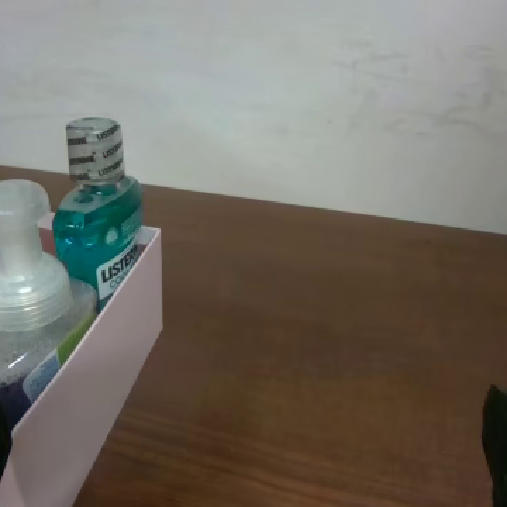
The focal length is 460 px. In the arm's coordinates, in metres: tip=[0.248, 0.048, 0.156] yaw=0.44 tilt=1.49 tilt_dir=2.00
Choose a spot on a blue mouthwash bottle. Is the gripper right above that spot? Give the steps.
Blue mouthwash bottle: pixel (97, 227)
Spot straight below the gripper: below the image
Offset right in the image ≈ -0.073 m
Offset up in the image ≈ 0.175 m
Image right, in the arm's axes = (cos(yaw), sin(yaw)) = (cos(0.44), sin(0.44)) = (0.905, 0.426)
Image up, in the arm's axes = (-sin(yaw), cos(yaw)) = (-0.426, 0.905)
Move = offset right · image right + offset up · image up = -0.073 · (0.905, 0.426) + 0.175 · (-0.426, 0.905) = (-0.141, 0.127) m
Goal = tip + move = (0.248, 0.048) + (-0.141, 0.127) = (0.107, 0.175) m
Length of the move = √((-0.141)² + 0.127²) = 0.190 m
Lined up (within 0.02 m)? 0.190 ≥ 0.02, so no
